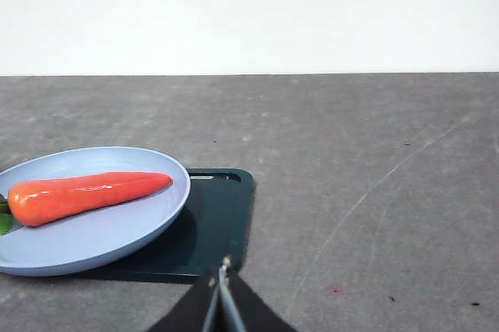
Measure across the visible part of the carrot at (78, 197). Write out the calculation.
True size: about 12.7 cm
Edge pixels: (9, 205), (159, 189)
Apparent size = sqrt((159 - 9)^2 + (205 - 189)^2) = 151 px
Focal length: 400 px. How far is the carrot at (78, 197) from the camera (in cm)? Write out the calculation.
Depth = focal length * true size / apparent size = 400 * 12.7 / 151 = 33.6 cm
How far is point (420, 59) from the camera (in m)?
0.683
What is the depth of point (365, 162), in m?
0.441
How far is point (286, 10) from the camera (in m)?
0.677
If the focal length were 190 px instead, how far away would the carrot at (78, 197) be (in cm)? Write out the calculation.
Depth = focal length * true size / apparent size = 190 * 12.7 / 151 = 16.0 cm
